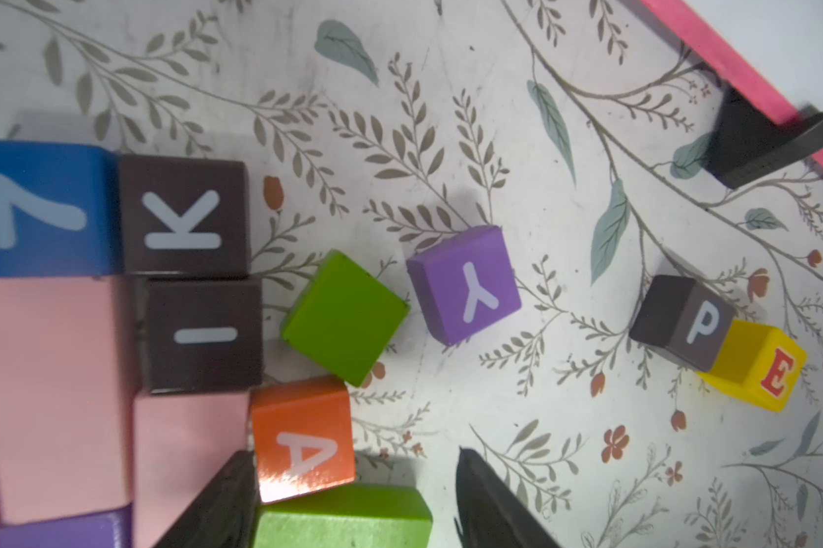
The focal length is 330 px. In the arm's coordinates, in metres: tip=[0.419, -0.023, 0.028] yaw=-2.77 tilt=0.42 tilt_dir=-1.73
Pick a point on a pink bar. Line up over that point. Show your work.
Pink bar: at (190, 429)
Where the gripper would land: (355, 444)
Error right in the image: about -0.047 m
Error up in the image: about 0.011 m
Image right, in the arm's axes = (cos(yaw), sin(yaw)) = (cos(-2.77), sin(-2.77)) = (-0.932, -0.363)
Image up, in the arm's axes = (-sin(yaw), cos(yaw)) = (0.363, -0.932)
Move = error right * image right + error up * image up = -0.047 * (-0.932, -0.363) + 0.011 * (0.363, -0.932) = (0.048, 0.007) m
New position = tip + move = (0.419, -0.023) + (0.048, 0.007) = (0.467, -0.016) m
Distance to move = sqrt(0.048^2 + 0.007^2) = 0.049 m
Lined up to begin with (within 0.02 m)? 0.049 >= 0.02, so no
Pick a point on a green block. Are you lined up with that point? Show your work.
Green block: at (344, 316)
Where the gripper would land: (355, 444)
Error right in the image: about -0.003 m
Error up in the image: about 0.039 m
Image right, in the arm's axes = (cos(yaw), sin(yaw)) = (cos(-2.77), sin(-2.77)) = (-0.932, -0.363)
Image up, in the arm's axes = (-sin(yaw), cos(yaw)) = (0.363, -0.932)
Move = error right * image right + error up * image up = -0.003 * (-0.932, -0.363) + 0.039 * (0.363, -0.932) = (0.017, -0.035) m
New position = tip + move = (0.419, -0.023) + (0.017, -0.035) = (0.436, -0.058) m
Distance to move = sqrt(0.017^2 + (-0.035)^2) = 0.039 m
Lined up (within 0.02 m)? 0.039 >= 0.02, so no
